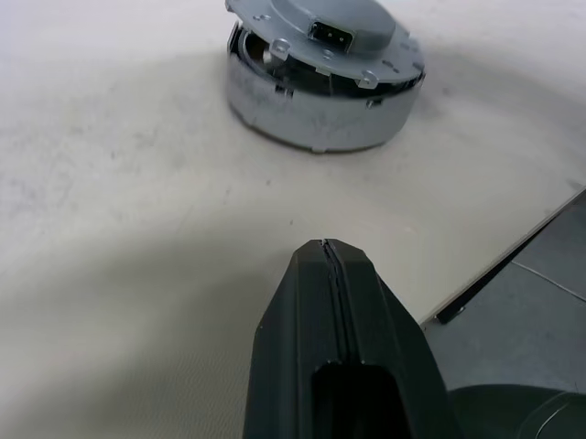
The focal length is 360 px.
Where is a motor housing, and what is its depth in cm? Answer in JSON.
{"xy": [320, 101], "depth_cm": 13.5}
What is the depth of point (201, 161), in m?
0.141
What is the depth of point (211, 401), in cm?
8.6
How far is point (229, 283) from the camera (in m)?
0.105
